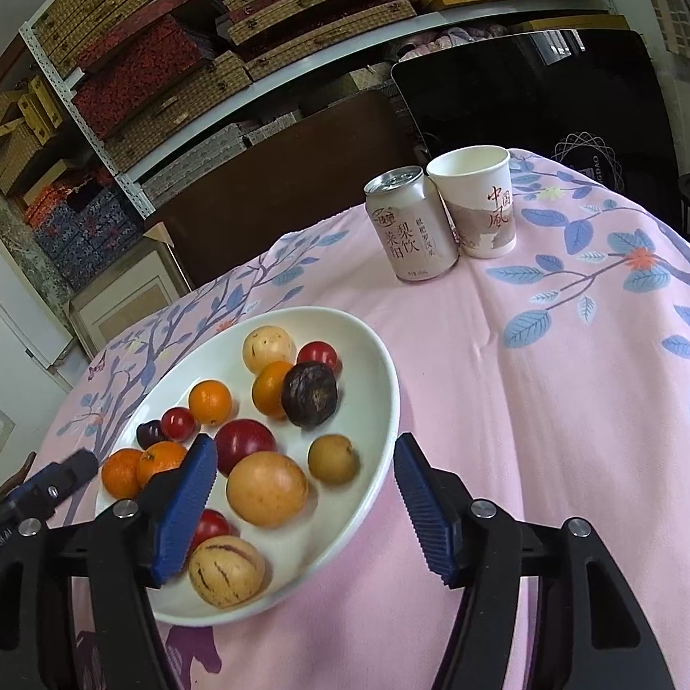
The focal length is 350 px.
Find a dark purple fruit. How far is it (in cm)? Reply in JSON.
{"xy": [309, 400], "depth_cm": 21.0}
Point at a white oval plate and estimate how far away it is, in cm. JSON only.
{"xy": [303, 544], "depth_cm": 16.7}
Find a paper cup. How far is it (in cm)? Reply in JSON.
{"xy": [470, 179], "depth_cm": 21.6}
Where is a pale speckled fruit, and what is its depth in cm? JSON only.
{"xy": [226, 570], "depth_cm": 14.0}
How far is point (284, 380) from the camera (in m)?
0.22
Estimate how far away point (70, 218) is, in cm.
115.2
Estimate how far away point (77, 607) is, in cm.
19.7
